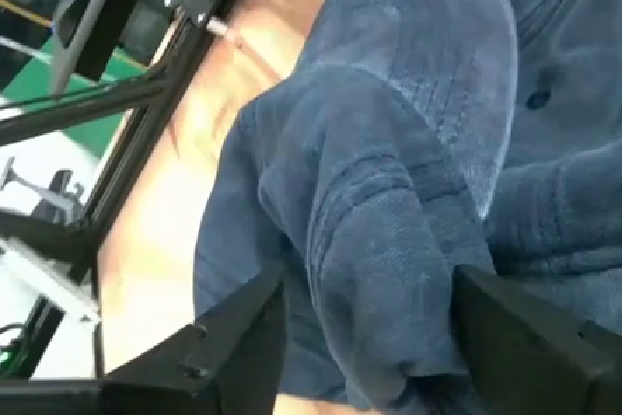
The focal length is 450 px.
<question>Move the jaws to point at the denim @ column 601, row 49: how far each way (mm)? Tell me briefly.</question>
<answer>Jog 80 millimeters to the right and 51 millimeters up.</answer>
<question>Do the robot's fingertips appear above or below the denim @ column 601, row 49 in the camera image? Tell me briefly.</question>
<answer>In the camera image, the robot's fingertips are below the denim @ column 601, row 49.</answer>
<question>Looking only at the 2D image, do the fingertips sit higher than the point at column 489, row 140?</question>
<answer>No.</answer>
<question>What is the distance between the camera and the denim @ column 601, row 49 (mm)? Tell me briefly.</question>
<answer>153 millimeters, roughly.</answer>
